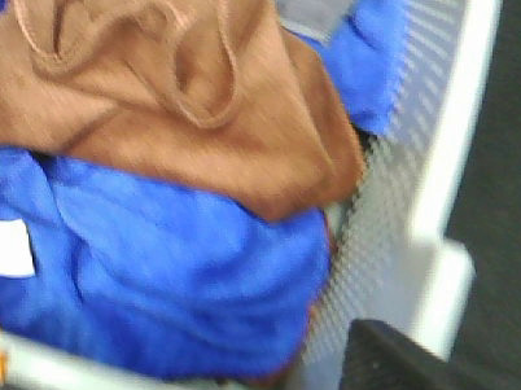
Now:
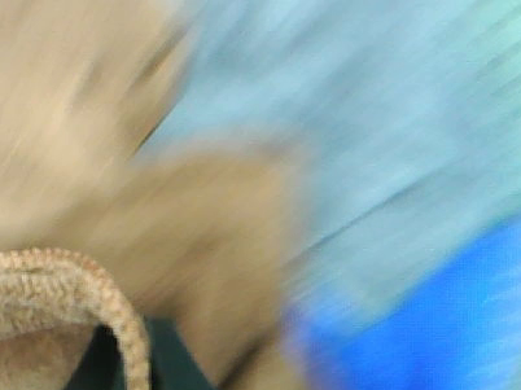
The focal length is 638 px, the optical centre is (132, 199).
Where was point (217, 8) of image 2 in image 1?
out of view
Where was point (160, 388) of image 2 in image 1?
on the gripper
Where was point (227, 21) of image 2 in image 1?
out of view
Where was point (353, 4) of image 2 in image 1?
out of view
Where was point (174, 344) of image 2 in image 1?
on the gripper
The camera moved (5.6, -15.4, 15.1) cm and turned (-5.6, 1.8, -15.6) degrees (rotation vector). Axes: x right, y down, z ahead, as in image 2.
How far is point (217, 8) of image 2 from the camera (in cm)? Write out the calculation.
In image 1: out of view, so can't triangulate
Depth ≈ 25.0 cm
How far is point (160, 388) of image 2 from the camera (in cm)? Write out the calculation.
In image 1: it moves with the camera, so can't triangulate
Depth ≈ 9.1 cm
